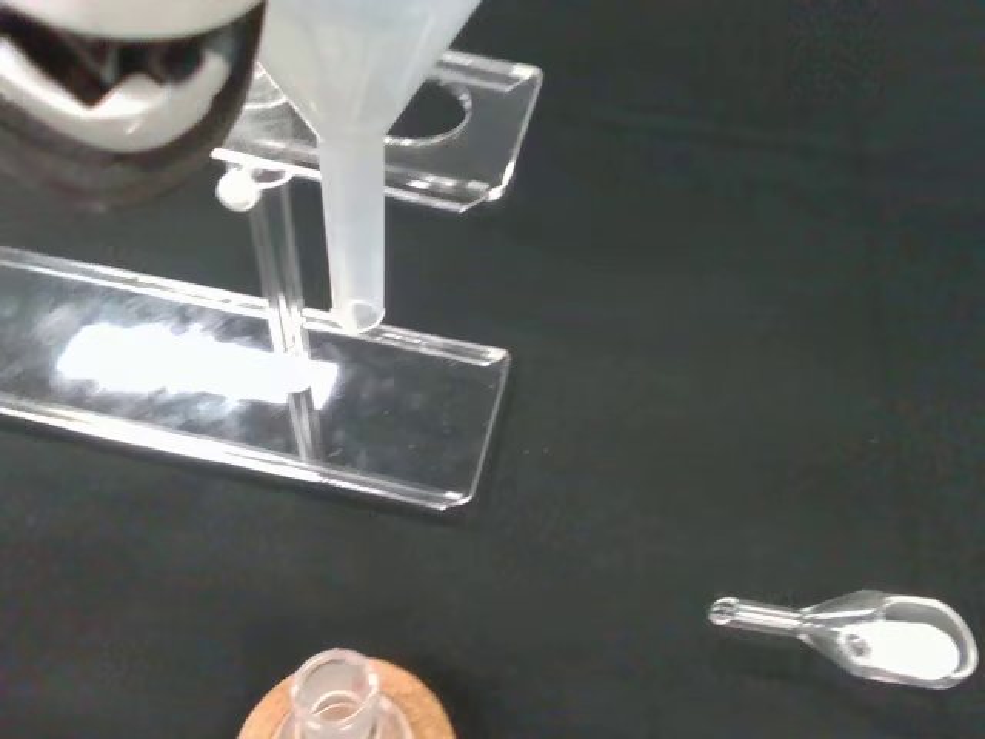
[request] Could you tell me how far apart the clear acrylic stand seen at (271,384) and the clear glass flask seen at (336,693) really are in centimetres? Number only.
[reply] 21.3
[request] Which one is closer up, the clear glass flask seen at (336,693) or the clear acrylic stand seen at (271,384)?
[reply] clear glass flask
